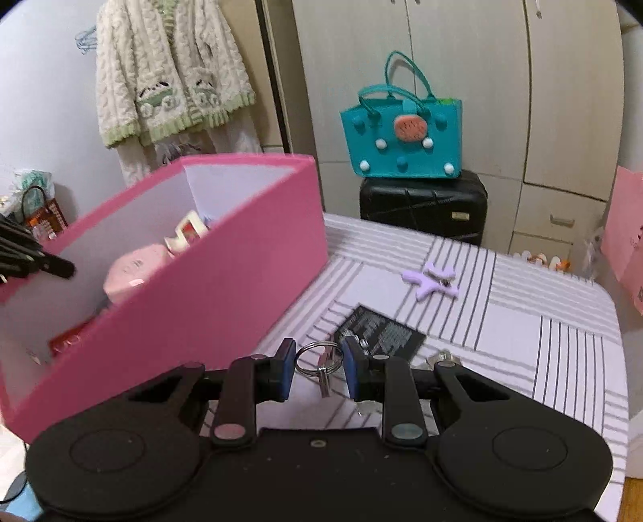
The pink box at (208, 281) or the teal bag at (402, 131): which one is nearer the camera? Closer: the pink box
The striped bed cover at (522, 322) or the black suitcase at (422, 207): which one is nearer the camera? Closer: the striped bed cover
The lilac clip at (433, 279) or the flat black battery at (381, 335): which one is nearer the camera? Closer: the flat black battery
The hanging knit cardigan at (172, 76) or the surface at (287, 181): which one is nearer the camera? Closer: the surface at (287, 181)
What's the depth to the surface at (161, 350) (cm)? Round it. 15 centimeters from the camera.
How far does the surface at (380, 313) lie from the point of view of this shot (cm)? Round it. Close to 25 centimeters.
